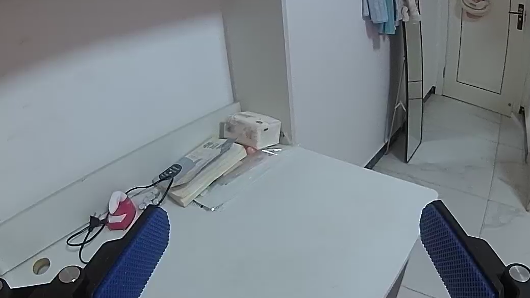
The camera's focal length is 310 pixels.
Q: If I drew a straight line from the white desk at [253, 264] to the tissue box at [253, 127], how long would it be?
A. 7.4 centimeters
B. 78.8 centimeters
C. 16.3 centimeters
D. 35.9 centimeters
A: D
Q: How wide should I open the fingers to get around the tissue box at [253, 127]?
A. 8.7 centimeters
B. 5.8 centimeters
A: A
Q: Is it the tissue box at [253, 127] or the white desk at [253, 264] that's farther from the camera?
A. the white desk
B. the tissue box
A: B
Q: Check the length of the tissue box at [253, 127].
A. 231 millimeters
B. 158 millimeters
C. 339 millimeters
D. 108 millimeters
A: B
